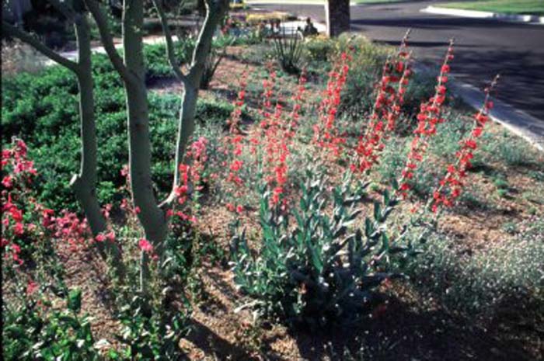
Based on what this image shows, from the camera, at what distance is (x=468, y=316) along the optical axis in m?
3.32

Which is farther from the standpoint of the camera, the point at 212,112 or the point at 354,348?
the point at 212,112

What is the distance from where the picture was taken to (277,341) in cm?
315

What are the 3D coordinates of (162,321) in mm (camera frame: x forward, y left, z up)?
(3145, 678, -871)

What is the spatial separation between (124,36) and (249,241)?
185cm

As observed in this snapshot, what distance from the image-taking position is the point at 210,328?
10.7 feet

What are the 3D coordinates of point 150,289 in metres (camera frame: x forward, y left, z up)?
(2.97, 0.71, -0.63)

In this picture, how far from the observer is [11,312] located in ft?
9.50

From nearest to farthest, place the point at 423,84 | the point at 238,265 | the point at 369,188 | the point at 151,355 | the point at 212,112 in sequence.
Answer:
the point at 151,355, the point at 238,265, the point at 369,188, the point at 212,112, the point at 423,84

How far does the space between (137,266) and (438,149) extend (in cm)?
416

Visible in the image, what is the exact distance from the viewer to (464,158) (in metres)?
3.37

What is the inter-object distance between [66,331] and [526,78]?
36.9ft

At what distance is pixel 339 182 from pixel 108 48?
3220 millimetres

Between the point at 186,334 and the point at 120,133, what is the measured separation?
405 centimetres

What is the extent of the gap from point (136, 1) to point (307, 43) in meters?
9.60

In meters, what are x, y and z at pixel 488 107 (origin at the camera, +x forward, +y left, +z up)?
(3.37, -1.43, 0.48)

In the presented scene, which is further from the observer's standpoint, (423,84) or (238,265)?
(423,84)

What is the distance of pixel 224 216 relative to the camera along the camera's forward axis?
4.59 m

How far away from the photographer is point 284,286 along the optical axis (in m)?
3.15

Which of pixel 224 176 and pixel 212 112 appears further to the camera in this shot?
pixel 212 112

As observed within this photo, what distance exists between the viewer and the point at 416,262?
11.9ft

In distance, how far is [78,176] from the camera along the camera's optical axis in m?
3.10

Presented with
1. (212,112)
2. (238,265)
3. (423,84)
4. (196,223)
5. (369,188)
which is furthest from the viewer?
(423,84)
